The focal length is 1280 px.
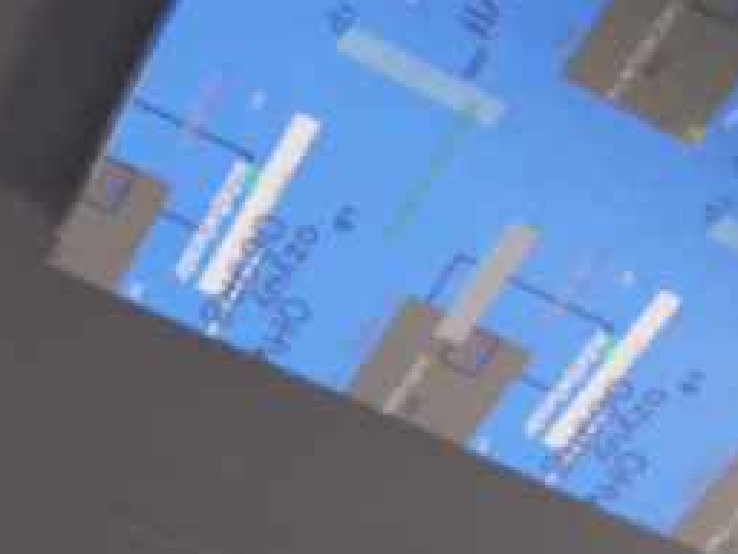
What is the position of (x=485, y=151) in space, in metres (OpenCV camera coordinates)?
(0.017, -0.019, 0.202)

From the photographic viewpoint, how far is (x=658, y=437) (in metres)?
0.231

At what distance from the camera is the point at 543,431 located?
22.8 centimetres

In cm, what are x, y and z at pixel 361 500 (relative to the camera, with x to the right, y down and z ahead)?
(-0.1, 4.3, 24.7)

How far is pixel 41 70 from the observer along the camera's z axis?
0.654 feet

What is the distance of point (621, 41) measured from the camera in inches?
7.73

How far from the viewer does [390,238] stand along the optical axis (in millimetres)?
207

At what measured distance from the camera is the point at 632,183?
0.681 feet

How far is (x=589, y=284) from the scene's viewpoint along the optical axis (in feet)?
0.706

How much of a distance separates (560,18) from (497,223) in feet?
0.108

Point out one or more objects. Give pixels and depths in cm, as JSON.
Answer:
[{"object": "book", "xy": [647, 168], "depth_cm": 20.7}]

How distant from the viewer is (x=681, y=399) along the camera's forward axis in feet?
0.748
